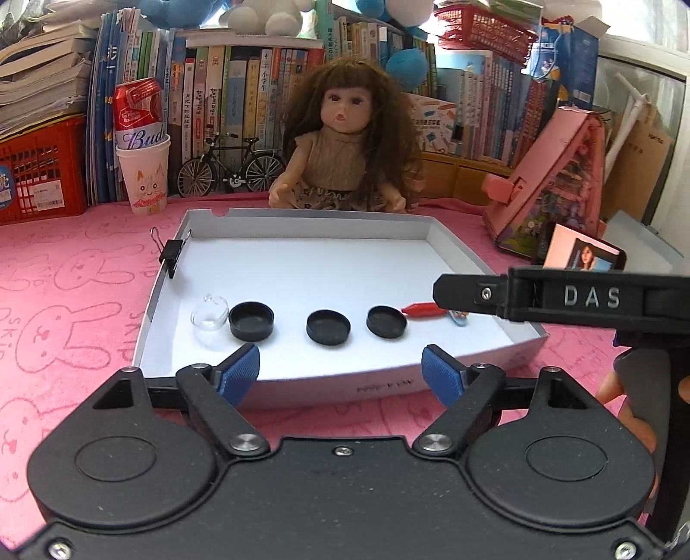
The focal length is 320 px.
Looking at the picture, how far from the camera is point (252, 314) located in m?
0.239

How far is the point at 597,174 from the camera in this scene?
0.344m

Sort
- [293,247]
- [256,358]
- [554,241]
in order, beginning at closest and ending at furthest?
[256,358]
[293,247]
[554,241]

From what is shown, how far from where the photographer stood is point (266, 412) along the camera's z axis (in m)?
0.177

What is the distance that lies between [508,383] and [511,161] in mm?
702

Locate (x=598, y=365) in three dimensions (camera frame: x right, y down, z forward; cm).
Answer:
(27.2, 10.0, 25.0)

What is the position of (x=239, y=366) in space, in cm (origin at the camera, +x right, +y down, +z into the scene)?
(-3.9, 3.6, 11.5)

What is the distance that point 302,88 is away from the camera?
370 millimetres

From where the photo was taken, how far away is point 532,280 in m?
0.118

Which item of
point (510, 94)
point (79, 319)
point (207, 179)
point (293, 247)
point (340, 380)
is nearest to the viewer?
point (340, 380)

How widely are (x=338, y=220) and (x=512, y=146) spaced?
1.672 ft

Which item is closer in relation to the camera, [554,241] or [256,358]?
[256,358]

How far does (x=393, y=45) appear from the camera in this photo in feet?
1.509

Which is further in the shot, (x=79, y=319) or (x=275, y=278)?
(x=275, y=278)

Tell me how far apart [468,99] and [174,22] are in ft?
1.725

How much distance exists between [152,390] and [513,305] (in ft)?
0.453

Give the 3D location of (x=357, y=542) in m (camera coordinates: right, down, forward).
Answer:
(0.002, 0.041, 0.035)

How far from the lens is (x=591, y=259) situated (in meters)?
0.376

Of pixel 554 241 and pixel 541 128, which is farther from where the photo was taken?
pixel 541 128

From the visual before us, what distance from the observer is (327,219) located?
37.0cm

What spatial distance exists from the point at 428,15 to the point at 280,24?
0.309 m

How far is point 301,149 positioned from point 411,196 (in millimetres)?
187

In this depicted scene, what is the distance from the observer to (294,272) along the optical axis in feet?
1.022
